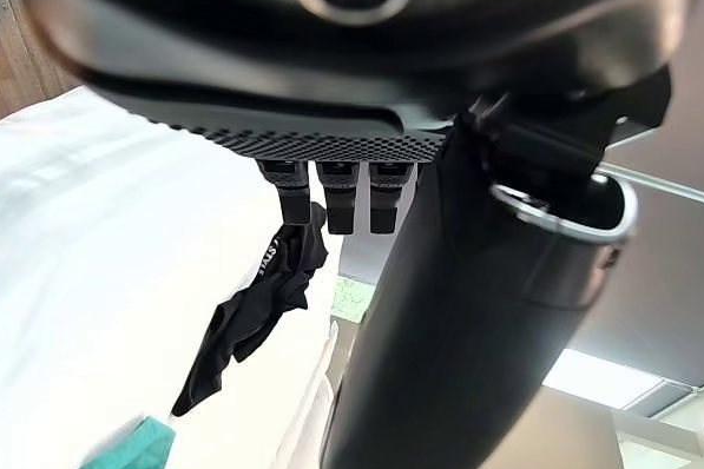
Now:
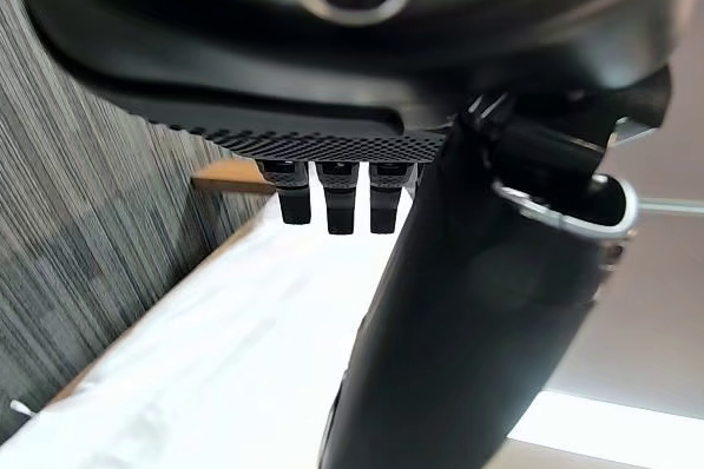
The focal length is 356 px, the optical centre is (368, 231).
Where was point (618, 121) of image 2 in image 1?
on the gripper
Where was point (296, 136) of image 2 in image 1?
on the gripper
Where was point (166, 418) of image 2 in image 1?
[64, 160]
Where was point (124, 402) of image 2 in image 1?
[21, 140]
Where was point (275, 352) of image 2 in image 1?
[177, 142]
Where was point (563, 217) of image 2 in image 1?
on the gripper
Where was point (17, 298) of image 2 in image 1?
out of view
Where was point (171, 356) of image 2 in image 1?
[72, 120]
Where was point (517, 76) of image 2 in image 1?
on the gripper
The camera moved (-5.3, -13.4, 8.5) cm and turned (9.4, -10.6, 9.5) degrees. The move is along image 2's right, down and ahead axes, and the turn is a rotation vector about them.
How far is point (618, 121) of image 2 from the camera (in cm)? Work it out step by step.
In image 1: it moves with the camera, so can't triangulate
Depth ≈ 5.9 cm
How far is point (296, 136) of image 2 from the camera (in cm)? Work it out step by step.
In image 1: it moves with the camera, so can't triangulate
Depth ≈ 7.3 cm
